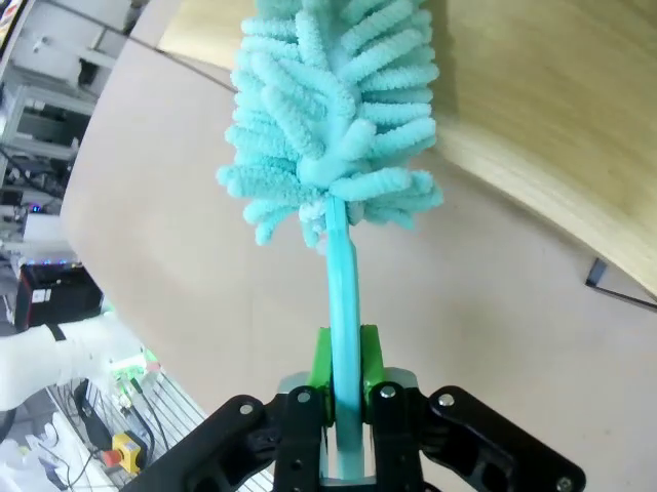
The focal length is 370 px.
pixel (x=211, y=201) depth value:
426 millimeters
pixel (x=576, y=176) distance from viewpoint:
126 millimeters
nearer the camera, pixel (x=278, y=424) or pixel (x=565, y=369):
pixel (x=278, y=424)
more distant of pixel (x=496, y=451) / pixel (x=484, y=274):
pixel (x=484, y=274)
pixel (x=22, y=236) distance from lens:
1479 millimeters
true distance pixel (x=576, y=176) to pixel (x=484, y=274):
179 millimeters
